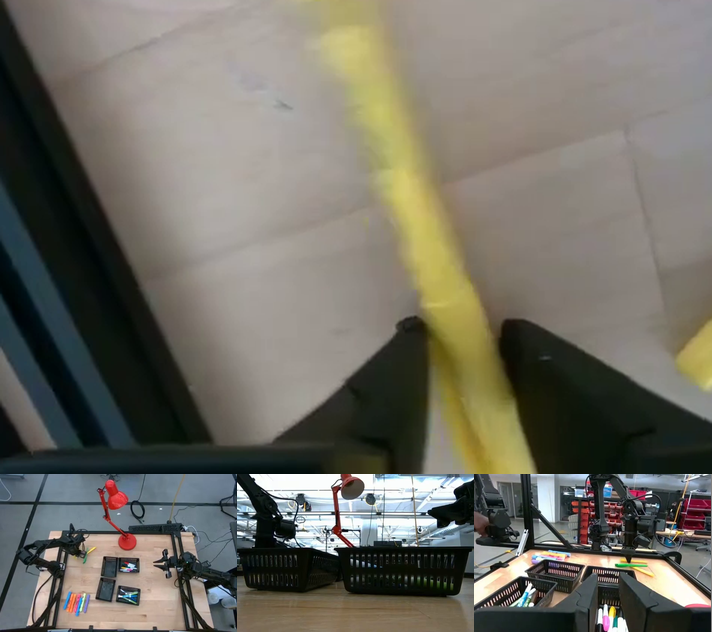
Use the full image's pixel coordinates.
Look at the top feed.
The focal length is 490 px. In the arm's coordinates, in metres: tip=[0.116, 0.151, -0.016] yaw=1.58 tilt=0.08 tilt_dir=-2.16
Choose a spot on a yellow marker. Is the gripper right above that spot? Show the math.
Yellow marker: pixel (417, 232)
Going straight down, the gripper lands at: (465, 337)
Offset right in the picture: about -0.010 m
Offset up in the picture: about 0.027 m
Picture right, in the arm's axes = (cos(yaw), sin(yaw)) = (cos(1.58), sin(1.58)) = (-0.009, 1.000)
Picture up, in the arm's axes = (-sin(yaw), cos(yaw)) = (-1.000, -0.009)
Move = offset right * picture right + offset up * picture up = -0.010 * (-0.009, 1.000) + 0.027 * (-1.000, -0.009) = (-0.027, -0.010) m
Target = tip + move = (0.116, 0.151) + (-0.027, -0.010) = (0.089, 0.141) m
Length of the move = sqrt((-0.027)^2 + (-0.010)^2) = 0.029 m
Lined up (within 0.02 m)? 0.029 >= 0.02, so no
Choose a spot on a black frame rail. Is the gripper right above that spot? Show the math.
Black frame rail: pixel (27, 248)
Going straight down, the gripper lands at: (465, 337)
Offset right in the picture: about -0.086 m
Offset up in the picture: about 0.025 m
Picture right, in the arm's axes = (cos(yaw), sin(yaw)) = (cos(1.58), sin(1.58)) = (-0.009, 1.000)
Picture up, in the arm's axes = (-sin(yaw), cos(yaw)) = (-1.000, -0.009)
Move = offset right * picture right + offset up * picture up = -0.086 * (-0.009, 1.000) + 0.025 * (-1.000, -0.009) = (-0.024, -0.086) m
Target = tip + move = (0.116, 0.151) + (-0.024, -0.086) = (0.092, 0.065) m
Length of the move = sqrt((-0.024)^2 + (-0.086)^2) = 0.089 m
Lined up (within 0.02 m)? 0.089 >= 0.02, so no
